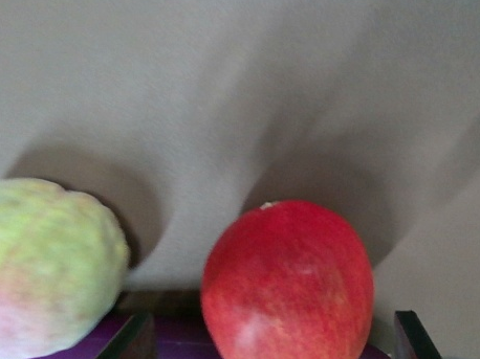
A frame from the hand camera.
Is the pixel column number of the peach located at x=38, y=265 higher than that of the image's centre column?
1) yes
2) no

2)

Which answer, left or right, is the true side of the gripper where the peach located at x=38, y=265 sits in the camera view?
1) left
2) right

1)

